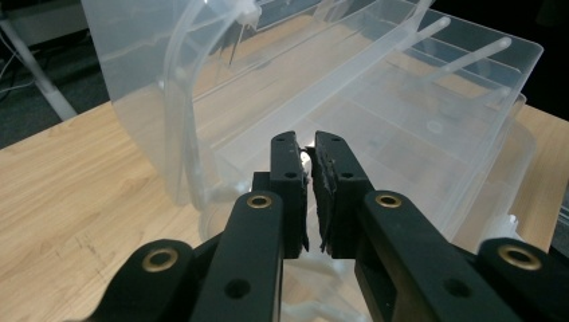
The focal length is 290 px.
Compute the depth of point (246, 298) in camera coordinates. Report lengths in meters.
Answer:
0.049 m
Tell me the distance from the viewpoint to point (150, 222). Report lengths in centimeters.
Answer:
33.3 cm
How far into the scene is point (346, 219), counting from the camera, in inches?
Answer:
3.4 in
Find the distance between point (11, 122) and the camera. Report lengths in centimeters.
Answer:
131.7 cm
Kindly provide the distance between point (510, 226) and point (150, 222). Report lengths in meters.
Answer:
0.352 m
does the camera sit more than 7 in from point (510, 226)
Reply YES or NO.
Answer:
YES
